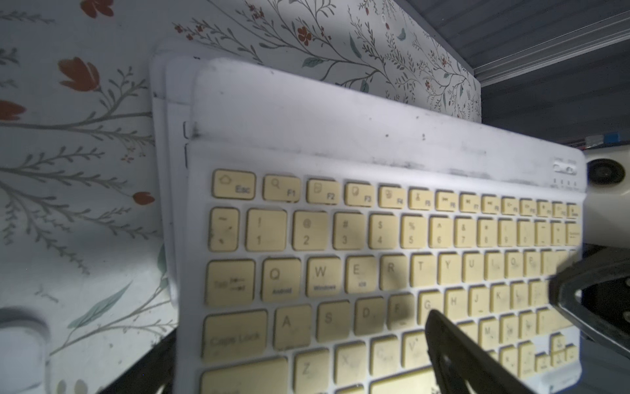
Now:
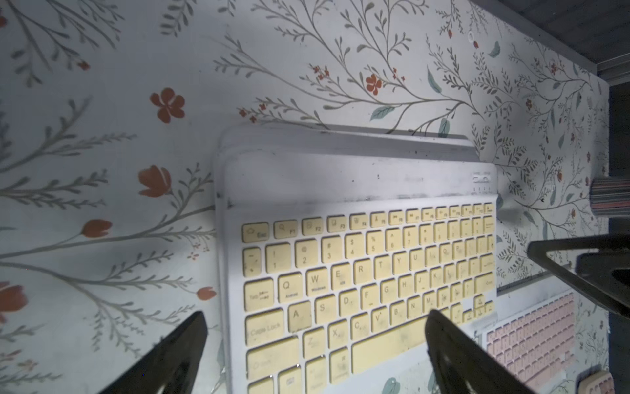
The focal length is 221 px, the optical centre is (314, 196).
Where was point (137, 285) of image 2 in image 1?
[60, 179]
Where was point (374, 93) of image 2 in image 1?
[305, 43]
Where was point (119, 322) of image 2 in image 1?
[39, 217]
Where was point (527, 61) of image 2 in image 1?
[425, 51]
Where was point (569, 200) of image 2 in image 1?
hidden
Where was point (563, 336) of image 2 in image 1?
hidden
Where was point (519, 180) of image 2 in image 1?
hidden
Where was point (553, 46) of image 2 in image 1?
[444, 46]
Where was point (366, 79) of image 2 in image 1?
[297, 29]
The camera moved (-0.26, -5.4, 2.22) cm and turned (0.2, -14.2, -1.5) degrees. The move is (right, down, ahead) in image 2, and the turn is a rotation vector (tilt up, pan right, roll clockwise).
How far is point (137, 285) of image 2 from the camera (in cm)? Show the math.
In image 1: (60, 179)
Lens distortion: small
With the camera's turn undone = (60, 179) rotated by (-0.2, 14.2, 1.5) degrees = (161, 178)
Shift in y = 178 − 285 = -107 px
Pixels from centre = 178 − 196 = -18 px
Depth = (focal length × move down − pixels from centre × move ahead) ÷ shift = (221 × (-5.4) − (-18) × 2.22) ÷ (-107) = (-1193.4 − (-39.96)) ÷ (-107) = -1153.44 ÷ (-107) = 10.8 cm
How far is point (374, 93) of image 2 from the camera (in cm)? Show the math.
In image 1: (305, 43)
Lens distortion: small, but non-square pixels can throw off triangulation
Estimated depth ≈ 18.0 cm
